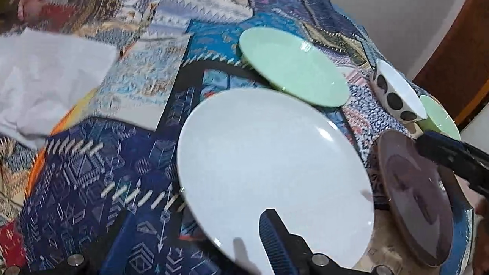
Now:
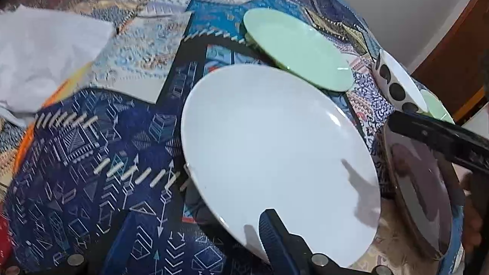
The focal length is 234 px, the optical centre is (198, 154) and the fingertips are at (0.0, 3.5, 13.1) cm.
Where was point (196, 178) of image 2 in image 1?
[190, 200]
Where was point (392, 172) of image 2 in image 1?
[386, 183]
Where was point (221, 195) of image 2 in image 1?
[215, 214]
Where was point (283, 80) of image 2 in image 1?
[278, 102]
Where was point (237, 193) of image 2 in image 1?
[229, 213]
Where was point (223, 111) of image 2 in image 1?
[218, 135]
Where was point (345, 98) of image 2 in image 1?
[341, 112]
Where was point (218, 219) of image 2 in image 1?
[210, 237]
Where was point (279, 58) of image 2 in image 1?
[274, 79]
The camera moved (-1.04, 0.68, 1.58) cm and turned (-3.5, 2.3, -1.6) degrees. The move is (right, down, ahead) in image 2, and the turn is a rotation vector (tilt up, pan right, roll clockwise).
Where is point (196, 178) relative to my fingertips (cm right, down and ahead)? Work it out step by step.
In image 1: (190, 200)
Lens distortion: small
Without the rotation = (190, 200) rotated by (3.5, -2.3, 1.6) degrees = (180, 185)
Shift in x = 180 - 196 = -16 px
Pixels from centre = 180 - 198 = -18 px
Depth = (focal length × move right - pixels from centre × move ahead) / shift = (234 × (-1.04) - (-18) × 1.58) / (-16) = (-243.36 - (-28.44)) / (-16) = -214.92 / (-16) = 13.4 cm
Right of the camera = (x - centre x) × depth / focal length = (196 - 198) × 13.4 / 234 = -0.1 cm
Down from the camera = (y - centre y) × depth / focal length = (178 - 154) × 13.4 / 234 = 1.4 cm
Offset = (right, down, depth) - fingertips = (-0.1, 1.4, 13.4) - (0.0, 3.5, 13.1) = (-0.1, -2.1, 0.3) cm
Between the fingers? no
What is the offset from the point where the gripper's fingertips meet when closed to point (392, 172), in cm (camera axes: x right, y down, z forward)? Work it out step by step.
In image 1: (386, 183)
Lens distortion: too large to triangulate
Estimated depth ≈ 16.7 cm
Right of the camera ≈ 18.7 cm
Down from the camera ≈ 1.7 cm
Offset = (right, down, depth) - fingertips = (18.7, 1.7, 16.7) - (0.0, 3.5, 13.1) = (18.7, -1.8, 3.6) cm
Between the fingers? no
